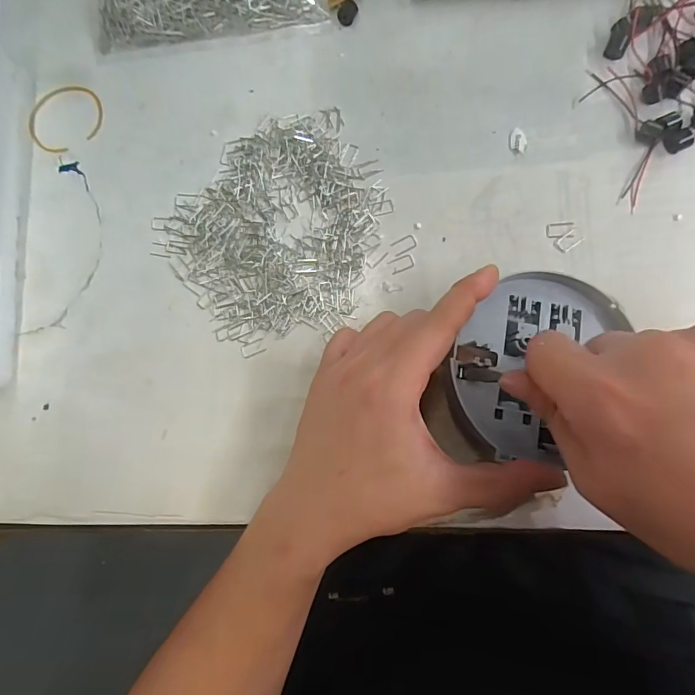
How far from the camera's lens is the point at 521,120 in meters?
0.283

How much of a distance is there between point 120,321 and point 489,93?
28.2cm

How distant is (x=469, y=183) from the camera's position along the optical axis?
0.284 m

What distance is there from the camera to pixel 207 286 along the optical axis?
0.970ft

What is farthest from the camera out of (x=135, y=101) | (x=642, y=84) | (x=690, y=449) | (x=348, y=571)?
(x=348, y=571)

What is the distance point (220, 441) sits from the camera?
281 mm

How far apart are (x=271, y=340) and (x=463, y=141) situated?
0.177 metres

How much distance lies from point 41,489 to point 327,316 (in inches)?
8.82

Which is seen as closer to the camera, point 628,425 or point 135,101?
point 628,425

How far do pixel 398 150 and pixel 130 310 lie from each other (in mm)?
205

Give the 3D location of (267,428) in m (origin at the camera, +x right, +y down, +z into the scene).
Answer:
(-0.050, 0.050, 0.279)

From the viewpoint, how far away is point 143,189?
307 mm

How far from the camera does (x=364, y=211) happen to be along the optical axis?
0.944 ft

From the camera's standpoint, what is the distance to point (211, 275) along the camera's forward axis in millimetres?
296

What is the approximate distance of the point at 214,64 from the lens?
0.312m

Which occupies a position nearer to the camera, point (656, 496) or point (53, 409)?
point (656, 496)

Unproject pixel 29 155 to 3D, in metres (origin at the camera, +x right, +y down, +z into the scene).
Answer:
(-0.232, -0.140, 0.321)

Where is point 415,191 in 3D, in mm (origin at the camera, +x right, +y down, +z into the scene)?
(44, -100, 288)

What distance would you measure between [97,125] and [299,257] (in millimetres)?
182

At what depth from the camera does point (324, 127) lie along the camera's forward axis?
297 millimetres

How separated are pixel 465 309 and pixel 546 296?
6.1cm

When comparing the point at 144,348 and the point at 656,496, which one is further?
the point at 144,348

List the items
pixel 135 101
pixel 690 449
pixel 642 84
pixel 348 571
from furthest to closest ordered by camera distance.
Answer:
pixel 348 571 > pixel 135 101 > pixel 642 84 > pixel 690 449
